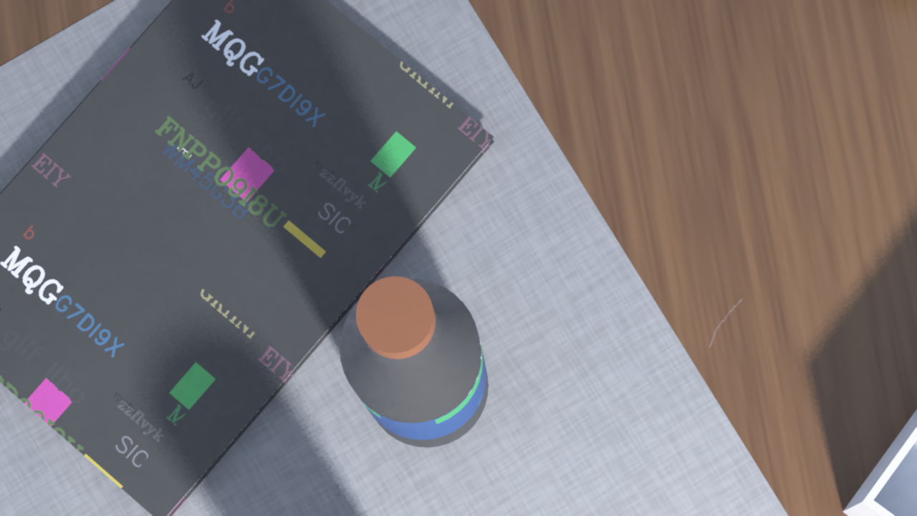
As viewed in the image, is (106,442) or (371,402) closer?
(371,402)

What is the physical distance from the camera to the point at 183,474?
3.521 feet

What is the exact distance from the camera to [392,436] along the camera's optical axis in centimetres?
108.0

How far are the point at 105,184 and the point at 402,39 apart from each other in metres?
0.164

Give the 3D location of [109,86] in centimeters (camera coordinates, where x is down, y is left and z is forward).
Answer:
(-8.5, 17.3, 110.9)

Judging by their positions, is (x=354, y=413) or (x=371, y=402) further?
(x=354, y=413)

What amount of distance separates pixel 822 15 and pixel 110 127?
14.12 inches

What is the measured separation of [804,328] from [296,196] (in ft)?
0.842

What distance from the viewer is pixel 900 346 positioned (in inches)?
42.61

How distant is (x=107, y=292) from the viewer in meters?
1.091

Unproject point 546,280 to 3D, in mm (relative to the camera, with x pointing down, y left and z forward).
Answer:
(11, -43, 1095)

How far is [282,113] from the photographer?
110.3 centimetres

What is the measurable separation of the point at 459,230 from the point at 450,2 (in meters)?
0.117

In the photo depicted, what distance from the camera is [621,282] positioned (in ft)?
3.586

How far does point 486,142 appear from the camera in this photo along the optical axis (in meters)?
1.096

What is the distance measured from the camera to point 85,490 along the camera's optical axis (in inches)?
42.74

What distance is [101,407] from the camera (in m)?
1.081

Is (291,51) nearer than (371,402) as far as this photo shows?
No

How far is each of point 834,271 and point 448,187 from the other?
7.61 inches

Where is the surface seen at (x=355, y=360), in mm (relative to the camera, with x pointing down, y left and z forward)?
(43, 43, 932)

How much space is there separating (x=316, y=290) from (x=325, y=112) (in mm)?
89
